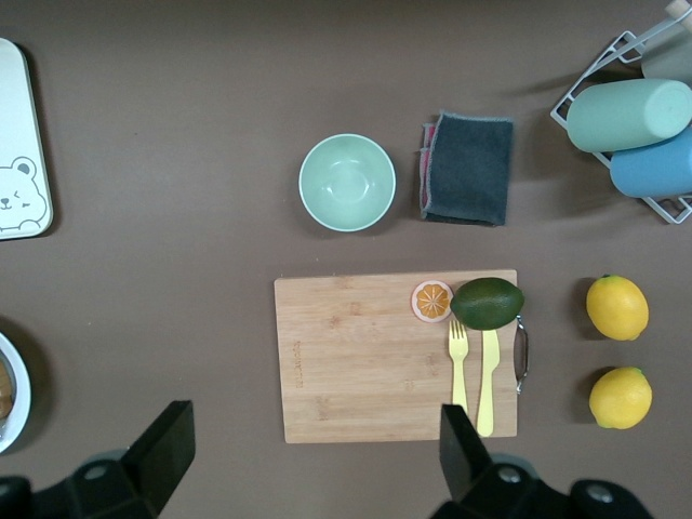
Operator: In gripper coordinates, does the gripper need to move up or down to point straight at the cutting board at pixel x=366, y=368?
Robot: Move down.
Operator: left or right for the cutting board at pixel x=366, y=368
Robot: Right!
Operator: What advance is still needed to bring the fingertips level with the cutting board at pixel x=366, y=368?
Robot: 40.5 cm in the pointing direction.
